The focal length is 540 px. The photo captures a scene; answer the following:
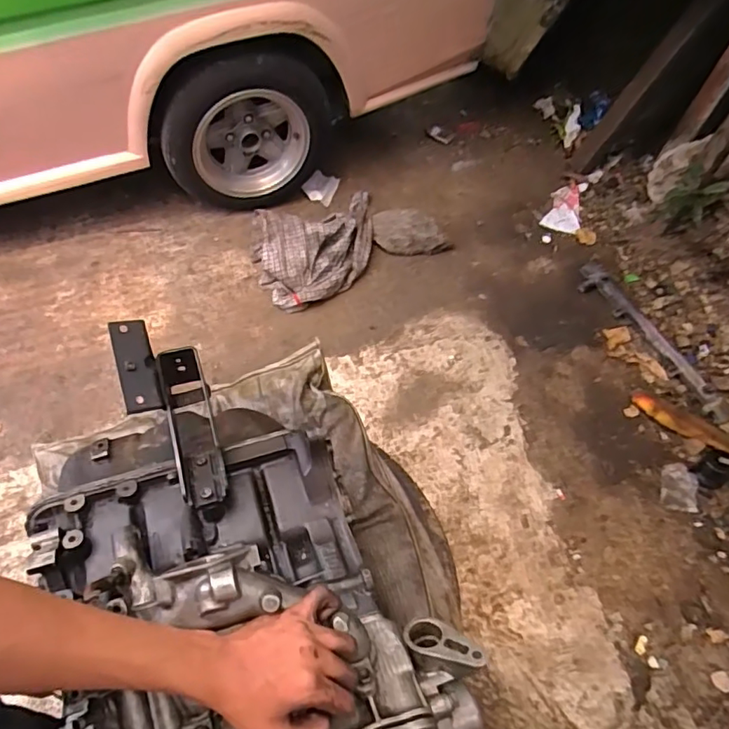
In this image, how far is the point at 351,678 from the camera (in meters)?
0.427

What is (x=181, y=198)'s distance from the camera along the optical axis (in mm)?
1718

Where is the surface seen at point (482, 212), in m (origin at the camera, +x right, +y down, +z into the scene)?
(0.374, -0.493, 1.834)

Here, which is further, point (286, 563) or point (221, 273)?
point (221, 273)

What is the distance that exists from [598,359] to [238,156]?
1.199 meters

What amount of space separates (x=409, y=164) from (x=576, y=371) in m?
0.905

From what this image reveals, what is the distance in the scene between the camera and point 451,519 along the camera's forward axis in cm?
135.2

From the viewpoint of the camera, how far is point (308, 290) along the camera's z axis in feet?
5.152

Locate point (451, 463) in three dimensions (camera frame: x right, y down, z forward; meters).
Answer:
(0.214, 0.253, 1.416)

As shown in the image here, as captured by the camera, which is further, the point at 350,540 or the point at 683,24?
the point at 683,24

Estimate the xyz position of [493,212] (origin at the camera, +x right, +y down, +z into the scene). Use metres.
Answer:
(0.412, -0.495, 1.843)

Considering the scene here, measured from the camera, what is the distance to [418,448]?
4.701 feet

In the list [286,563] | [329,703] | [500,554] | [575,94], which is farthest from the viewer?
[575,94]

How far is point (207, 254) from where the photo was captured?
65.44 inches

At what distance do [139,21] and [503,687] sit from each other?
5.576 ft

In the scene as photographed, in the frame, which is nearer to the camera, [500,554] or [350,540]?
[350,540]

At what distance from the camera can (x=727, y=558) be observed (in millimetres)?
1323

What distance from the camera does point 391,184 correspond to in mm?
1838

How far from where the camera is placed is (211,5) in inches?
49.05

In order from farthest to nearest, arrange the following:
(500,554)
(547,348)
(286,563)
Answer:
(547,348), (500,554), (286,563)

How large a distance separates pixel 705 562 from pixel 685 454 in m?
0.254

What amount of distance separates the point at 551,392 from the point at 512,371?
11.1 centimetres

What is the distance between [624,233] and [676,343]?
1.272ft
